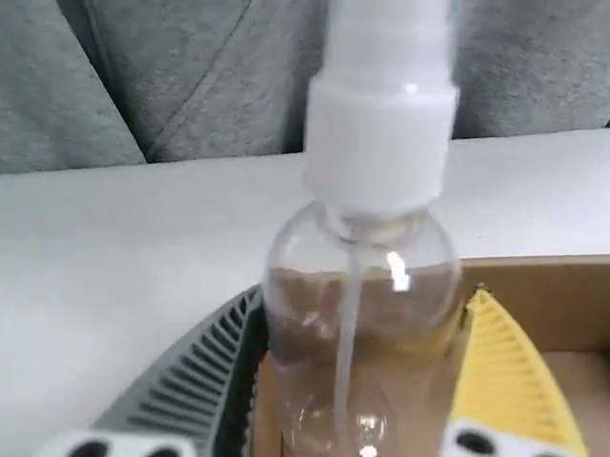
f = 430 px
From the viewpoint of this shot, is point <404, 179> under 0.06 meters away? no
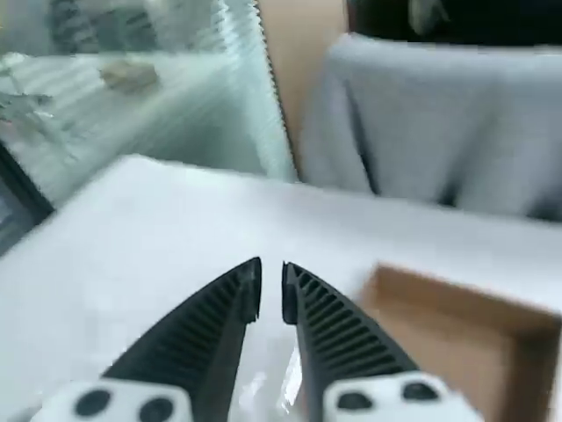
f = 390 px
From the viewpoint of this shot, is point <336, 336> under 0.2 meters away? yes
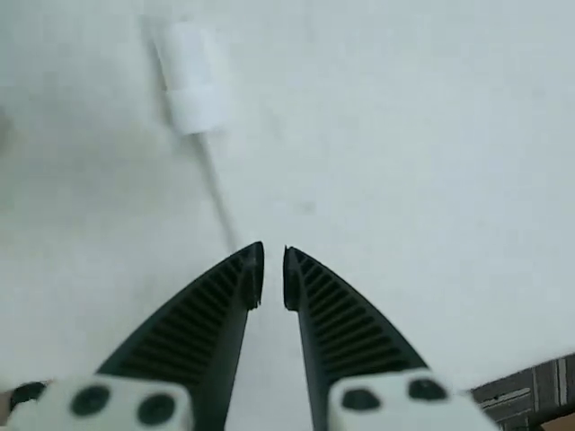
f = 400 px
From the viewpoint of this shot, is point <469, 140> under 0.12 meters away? no
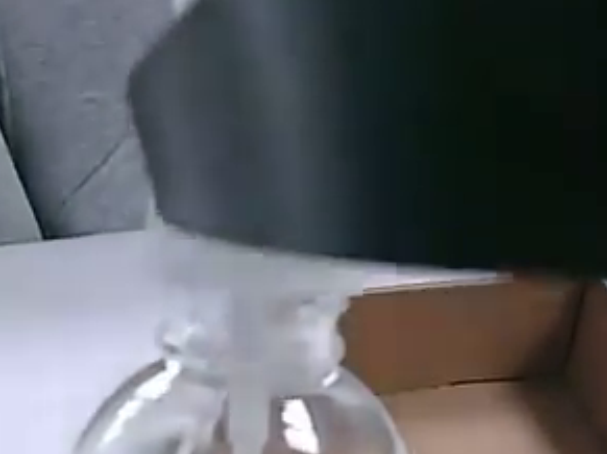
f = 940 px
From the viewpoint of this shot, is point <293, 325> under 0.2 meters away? yes
